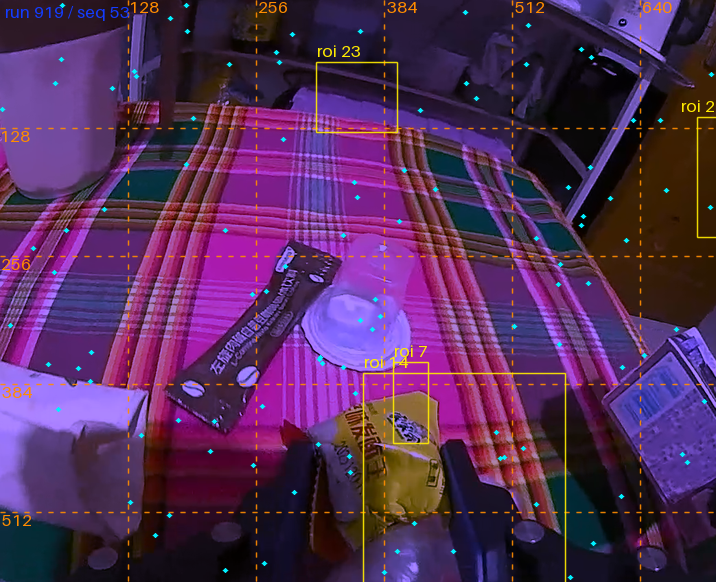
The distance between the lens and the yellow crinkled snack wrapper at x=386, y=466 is ten centimetres.
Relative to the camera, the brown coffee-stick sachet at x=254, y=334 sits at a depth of fifteen centimetres.
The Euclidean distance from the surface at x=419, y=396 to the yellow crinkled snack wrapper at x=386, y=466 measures three centimetres.
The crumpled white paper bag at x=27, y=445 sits nine centimetres from the camera.
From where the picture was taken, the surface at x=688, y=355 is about eleven centimetres away.
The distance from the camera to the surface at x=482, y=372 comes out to eighteen centimetres.
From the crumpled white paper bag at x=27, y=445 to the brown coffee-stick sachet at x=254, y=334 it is nine centimetres.
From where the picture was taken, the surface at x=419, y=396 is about thirteen centimetres away.
